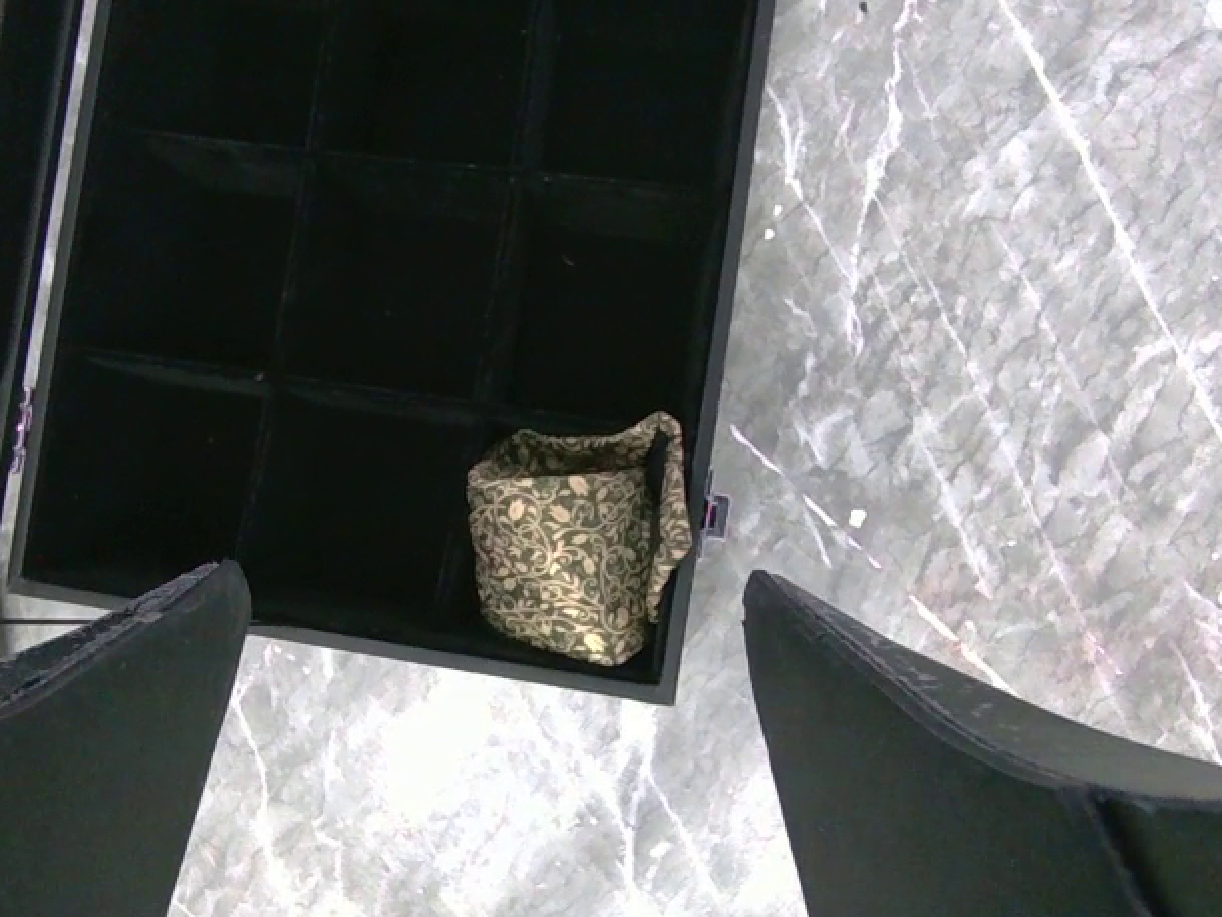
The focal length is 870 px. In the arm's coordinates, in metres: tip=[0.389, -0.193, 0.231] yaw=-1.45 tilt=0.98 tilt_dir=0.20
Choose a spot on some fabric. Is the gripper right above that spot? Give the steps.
Fabric: at (580, 502)
Where the gripper would land: (557, 576)
Offset right in the image ≈ 0.008 m
Offset up in the image ≈ 0.024 m
Image right, in the arm's axes = (cos(yaw), sin(yaw)) = (cos(-1.45), sin(-1.45)) = (0.121, -0.993)
Image up, in the arm's axes = (-sin(yaw), cos(yaw)) = (0.993, 0.121)
Move = offset right × image right + offset up × image up = 0.008 × (0.121, -0.993) + 0.024 × (0.993, 0.121) = (0.025, -0.005) m
Target = tip + move = (0.389, -0.193) + (0.025, -0.005) = (0.414, -0.198) m
Length of the move = √(0.025² + (-0.005)²) = 0.025 m
Lined up (within 0.02 m)? 0.025 ≥ 0.02, so no
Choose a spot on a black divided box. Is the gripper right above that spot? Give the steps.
Black divided box: at (408, 191)
Where the gripper would land: (557, 576)
Offset right in the image ≈ -0.058 m
Offset up in the image ≈ 0.141 m
Image right, in the arm's axes = (cos(yaw), sin(yaw)) = (cos(-1.45), sin(-1.45)) = (0.121, -0.993)
Image up, in the arm's axes = (-sin(yaw), cos(yaw)) = (0.993, 0.121)
Move = offset right × image right + offset up × image up = -0.058 × (0.121, -0.993) + 0.141 × (0.993, 0.121) = (0.133, 0.075) m
Target = tip + move = (0.389, -0.193) + (0.133, 0.075) = (0.522, -0.118) m
Length of the move = √(0.133² + 0.075²) = 0.153 m
Lined up (within 0.02 m)? 0.153 ≥ 0.02, so no
